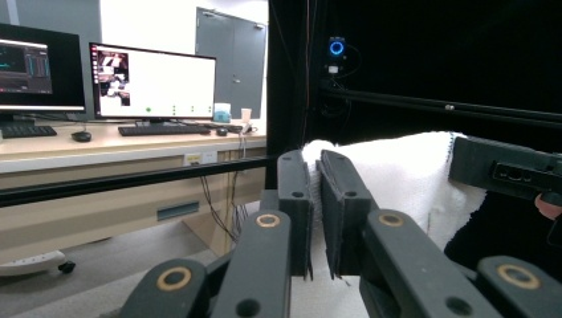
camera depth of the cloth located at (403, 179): 0.15 metres.
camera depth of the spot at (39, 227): 1.09 metres.
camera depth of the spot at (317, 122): 1.37 metres.
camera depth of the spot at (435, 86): 1.03 metres.
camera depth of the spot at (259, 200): 1.79 metres.
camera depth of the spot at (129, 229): 1.31 metres.
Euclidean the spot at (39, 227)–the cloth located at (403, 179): 1.38 metres.
